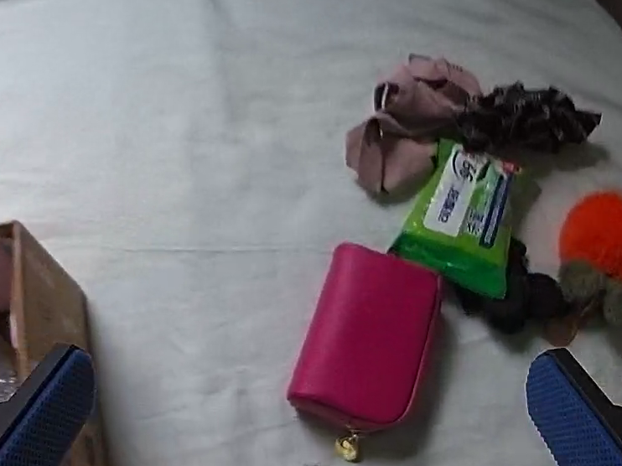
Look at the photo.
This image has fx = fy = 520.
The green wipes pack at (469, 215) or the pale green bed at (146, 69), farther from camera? The pale green bed.
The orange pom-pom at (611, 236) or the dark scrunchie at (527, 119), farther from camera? The dark scrunchie.
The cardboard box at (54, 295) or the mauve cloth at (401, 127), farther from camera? The mauve cloth.
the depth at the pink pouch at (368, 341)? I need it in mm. ~268 mm.
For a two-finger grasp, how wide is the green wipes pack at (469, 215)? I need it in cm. ~6.6 cm.
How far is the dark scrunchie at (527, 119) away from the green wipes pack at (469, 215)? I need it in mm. ~98 mm.
